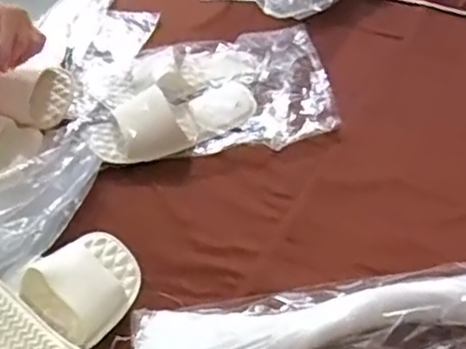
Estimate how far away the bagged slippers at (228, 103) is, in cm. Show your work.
Endpoints: (85, 131), (333, 94)
Real span ~ 36.7 cm
Apparent span = sqrt((333 - 85)**2 + (131 - 94)**2) = 251 px
Focal length ~ 640 px
Distance = focal length * real span / apparent span = 640 * 36.7 / 251 = 93.6 cm
